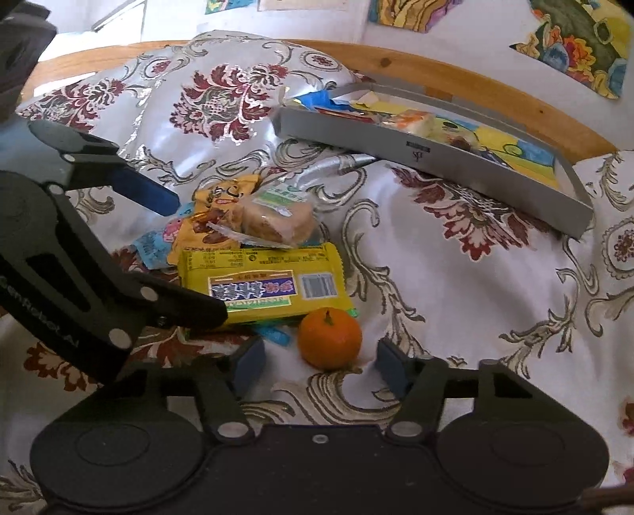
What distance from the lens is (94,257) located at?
7.9 centimetres

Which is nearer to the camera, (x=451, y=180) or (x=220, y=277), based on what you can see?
(x=220, y=277)

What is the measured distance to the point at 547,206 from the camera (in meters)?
0.202

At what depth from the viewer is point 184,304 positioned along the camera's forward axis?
4.34 inches

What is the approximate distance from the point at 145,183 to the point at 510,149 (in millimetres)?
462

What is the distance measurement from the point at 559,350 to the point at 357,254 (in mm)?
161

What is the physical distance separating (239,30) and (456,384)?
893mm

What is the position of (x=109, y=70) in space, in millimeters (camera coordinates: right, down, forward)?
(-359, -344, 312)

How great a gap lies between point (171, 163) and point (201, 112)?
0.109 meters

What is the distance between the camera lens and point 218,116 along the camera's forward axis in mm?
331

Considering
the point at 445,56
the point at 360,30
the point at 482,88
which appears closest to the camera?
the point at 482,88

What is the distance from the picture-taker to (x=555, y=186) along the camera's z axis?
0.282 m

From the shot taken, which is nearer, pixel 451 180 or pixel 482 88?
pixel 451 180

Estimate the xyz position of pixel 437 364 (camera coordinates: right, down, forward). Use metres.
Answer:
(0.037, 0.029, 0.087)

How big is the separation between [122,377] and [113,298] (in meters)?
0.026

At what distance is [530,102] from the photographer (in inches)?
12.75

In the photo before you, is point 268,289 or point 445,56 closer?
point 268,289

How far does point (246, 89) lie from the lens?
0.345 metres

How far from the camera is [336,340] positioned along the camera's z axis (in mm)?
152

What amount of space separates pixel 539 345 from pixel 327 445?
0.176m

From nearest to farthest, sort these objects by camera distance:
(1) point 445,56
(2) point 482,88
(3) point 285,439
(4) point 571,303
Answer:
(3) point 285,439
(4) point 571,303
(2) point 482,88
(1) point 445,56

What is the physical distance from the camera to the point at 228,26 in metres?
0.589

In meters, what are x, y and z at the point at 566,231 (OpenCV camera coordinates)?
(0.228, -0.038, 0.202)
